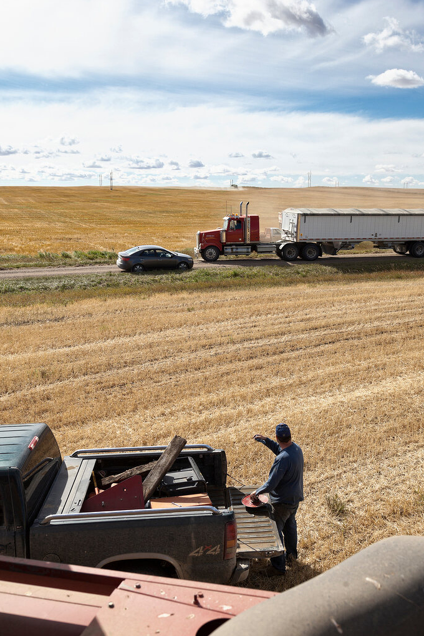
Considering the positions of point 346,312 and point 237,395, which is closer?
point 237,395

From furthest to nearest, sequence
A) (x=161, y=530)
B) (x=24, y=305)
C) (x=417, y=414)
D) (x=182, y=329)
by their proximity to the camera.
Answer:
(x=24, y=305), (x=182, y=329), (x=417, y=414), (x=161, y=530)

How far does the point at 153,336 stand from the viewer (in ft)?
49.0

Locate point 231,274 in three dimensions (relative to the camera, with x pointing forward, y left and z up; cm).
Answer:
(2535, -96, 216)

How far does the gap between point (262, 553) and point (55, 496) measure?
6.97 ft

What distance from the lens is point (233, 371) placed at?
39.2ft

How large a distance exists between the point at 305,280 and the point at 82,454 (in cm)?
1871

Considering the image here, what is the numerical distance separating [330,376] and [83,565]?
25.8 feet

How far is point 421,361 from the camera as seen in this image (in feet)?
40.3

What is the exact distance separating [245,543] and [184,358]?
7773 millimetres

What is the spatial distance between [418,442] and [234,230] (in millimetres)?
22846

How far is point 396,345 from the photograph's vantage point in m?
13.7

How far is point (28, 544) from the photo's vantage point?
4554 mm

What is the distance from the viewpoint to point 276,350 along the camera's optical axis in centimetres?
1340

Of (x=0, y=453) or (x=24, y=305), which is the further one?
(x=24, y=305)

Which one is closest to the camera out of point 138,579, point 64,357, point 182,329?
point 138,579

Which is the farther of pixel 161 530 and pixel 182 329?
pixel 182 329

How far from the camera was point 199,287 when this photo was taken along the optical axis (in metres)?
22.2

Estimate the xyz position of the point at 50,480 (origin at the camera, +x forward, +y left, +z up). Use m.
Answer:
(5.36, 1.66, -1.67)

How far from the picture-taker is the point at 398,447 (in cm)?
819

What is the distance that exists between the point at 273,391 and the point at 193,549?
20.3 ft

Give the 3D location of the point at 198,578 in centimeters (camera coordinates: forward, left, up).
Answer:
(471, 12, -236)

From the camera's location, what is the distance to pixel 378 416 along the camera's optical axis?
9259mm
